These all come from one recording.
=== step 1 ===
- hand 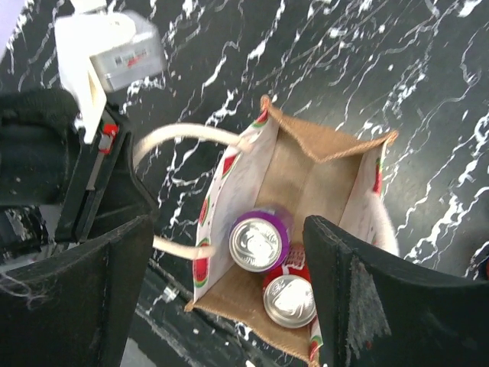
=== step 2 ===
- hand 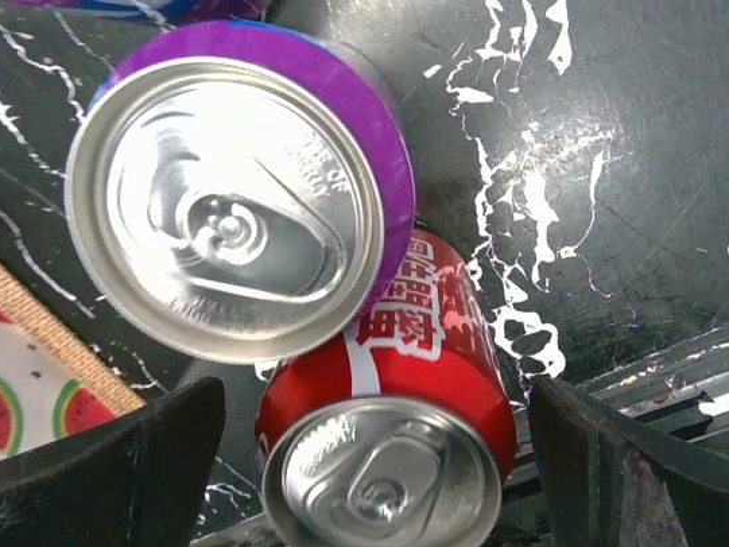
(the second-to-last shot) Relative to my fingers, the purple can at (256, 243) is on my right.
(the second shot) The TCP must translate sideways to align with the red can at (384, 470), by 0.3 centimetres to the right.
